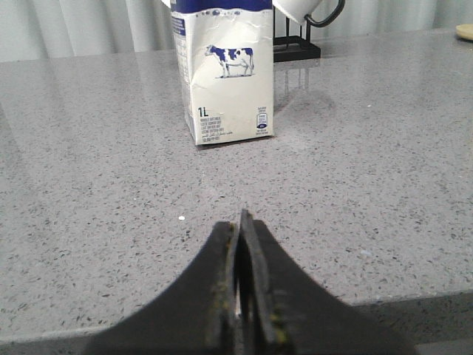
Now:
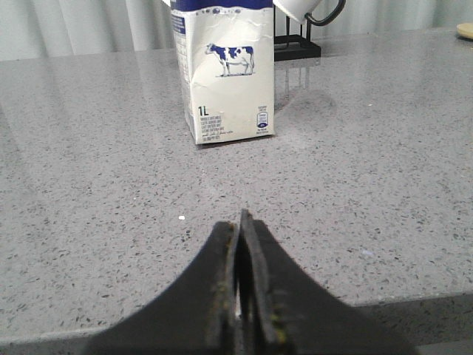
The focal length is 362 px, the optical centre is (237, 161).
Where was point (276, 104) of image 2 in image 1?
[275, 105]
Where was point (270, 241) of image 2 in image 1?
on the gripper
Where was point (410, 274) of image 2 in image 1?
[408, 273]
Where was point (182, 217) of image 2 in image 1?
[182, 218]
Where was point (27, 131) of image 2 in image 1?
[28, 132]
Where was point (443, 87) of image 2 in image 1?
[442, 88]
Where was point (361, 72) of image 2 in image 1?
[360, 73]
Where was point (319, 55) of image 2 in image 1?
[319, 56]
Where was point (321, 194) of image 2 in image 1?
[320, 195]
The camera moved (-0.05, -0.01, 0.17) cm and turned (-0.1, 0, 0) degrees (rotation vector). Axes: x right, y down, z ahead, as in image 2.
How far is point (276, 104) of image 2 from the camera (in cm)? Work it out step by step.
Match in image 1: (275, 105)
Lens distortion: small
Corrected for the turn = (275, 105) rotated by (0.1, 0, 0) degrees = (275, 104)
Disparity in x = 275 - 276 = -1 px, too small to triangulate
Estimated depth: about 41.1 cm
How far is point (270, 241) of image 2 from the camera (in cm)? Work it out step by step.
Match in image 1: it moves with the camera, so can't triangulate
Estimated depth: about 10.2 cm
